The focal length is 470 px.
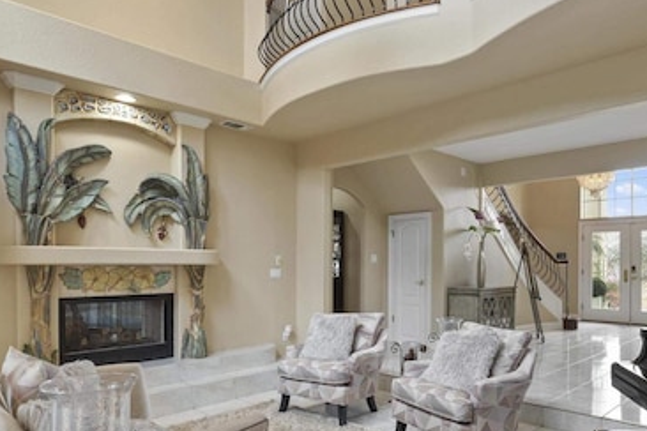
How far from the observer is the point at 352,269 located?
8.09 metres

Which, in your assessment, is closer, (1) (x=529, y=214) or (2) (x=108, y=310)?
(2) (x=108, y=310)

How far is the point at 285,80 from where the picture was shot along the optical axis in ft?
16.0

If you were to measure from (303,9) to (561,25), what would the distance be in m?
3.10

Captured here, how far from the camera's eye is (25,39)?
4.19 m

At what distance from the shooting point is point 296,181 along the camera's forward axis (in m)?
6.36

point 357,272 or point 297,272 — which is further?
point 357,272

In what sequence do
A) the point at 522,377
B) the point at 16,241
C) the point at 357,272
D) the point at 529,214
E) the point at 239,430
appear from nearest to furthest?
1. the point at 239,430
2. the point at 522,377
3. the point at 16,241
4. the point at 357,272
5. the point at 529,214

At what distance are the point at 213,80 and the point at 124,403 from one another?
4.39m

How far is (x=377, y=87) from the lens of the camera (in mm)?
4308

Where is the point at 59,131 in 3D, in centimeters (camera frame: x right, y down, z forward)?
(-233, -73, 466)

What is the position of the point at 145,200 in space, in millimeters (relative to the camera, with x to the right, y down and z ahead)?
(-1738, -125, 5020)

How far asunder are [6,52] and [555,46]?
416 centimetres

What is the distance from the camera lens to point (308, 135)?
599cm

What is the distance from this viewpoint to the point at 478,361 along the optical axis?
3.27 m

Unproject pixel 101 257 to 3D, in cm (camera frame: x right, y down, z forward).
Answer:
(-197, 40, 455)

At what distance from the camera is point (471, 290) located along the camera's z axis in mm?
6546

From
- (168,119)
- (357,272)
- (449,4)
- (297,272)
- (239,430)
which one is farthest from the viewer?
(357,272)

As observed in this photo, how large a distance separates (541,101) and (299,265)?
140 inches

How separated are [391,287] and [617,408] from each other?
13.4 feet

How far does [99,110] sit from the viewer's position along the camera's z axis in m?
4.79

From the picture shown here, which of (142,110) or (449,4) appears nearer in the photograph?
(449,4)

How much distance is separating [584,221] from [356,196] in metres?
5.21
